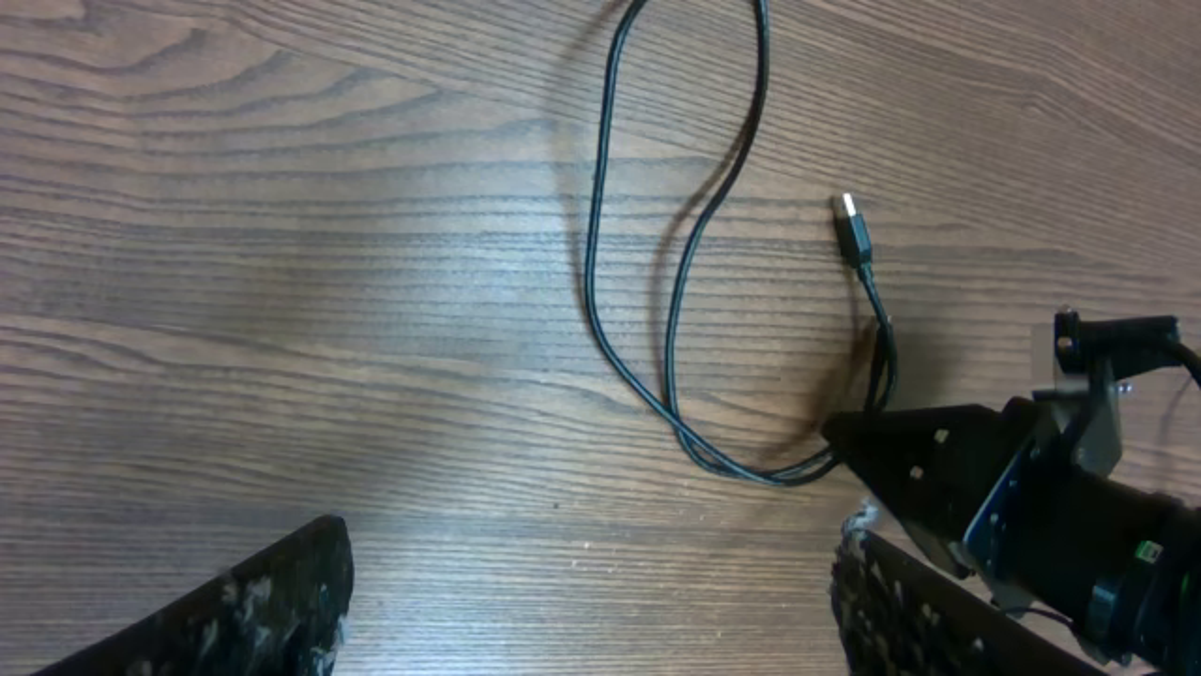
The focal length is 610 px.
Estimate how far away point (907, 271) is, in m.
0.356
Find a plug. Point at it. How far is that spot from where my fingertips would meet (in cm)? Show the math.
Where the fingertips would meet: pixel (596, 554), depth ~ 9.5 cm
Plug: pixel (849, 218), depth ~ 33.5 cm
Ahead = object depth - fingertip depth = 33.5 - 9.5 = 24.0 cm
Right of the fingertips ~ 13.7 cm
Down from the fingertips ~ -10.0 cm
Straight-line distance = sqrt(ahead**2 + right**2 + down**2) = sqrt(24.0**2 + 13.7**2 + (-10.0)**2) = 29.4 cm
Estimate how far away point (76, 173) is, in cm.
23.2
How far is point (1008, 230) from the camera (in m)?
0.378
